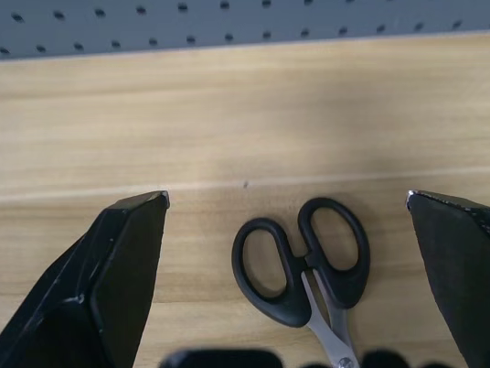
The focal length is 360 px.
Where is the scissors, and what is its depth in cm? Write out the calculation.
Position in the image: (292, 308)
Edges: (236, 280), (362, 292)
Apparent size = √((362 - 236)² + (292 - 280)²) = 127 px
Physical size ≈ 5.8 cm
Depth = focal length · physical size / apparent size = 360 · 5.8 / 127 = 16.4 cm
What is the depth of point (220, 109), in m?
0.212
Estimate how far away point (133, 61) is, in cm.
22.8
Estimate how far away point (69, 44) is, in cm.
22.2
